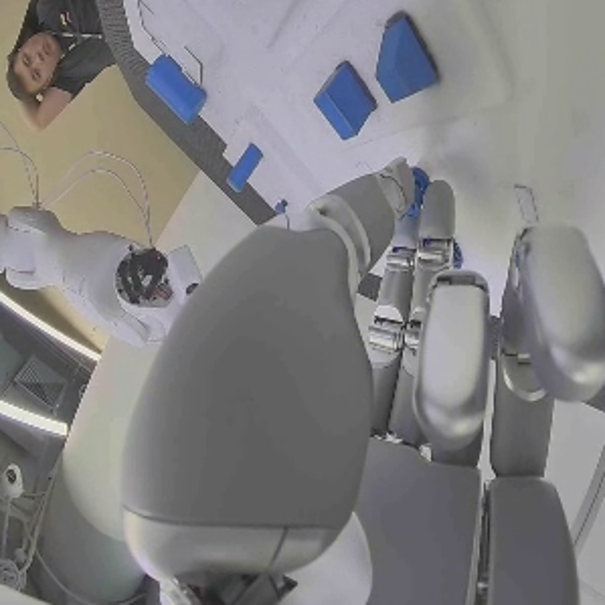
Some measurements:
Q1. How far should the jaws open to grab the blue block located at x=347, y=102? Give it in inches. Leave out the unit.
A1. 0.8

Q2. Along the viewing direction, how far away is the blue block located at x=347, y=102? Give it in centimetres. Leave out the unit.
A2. 10.8

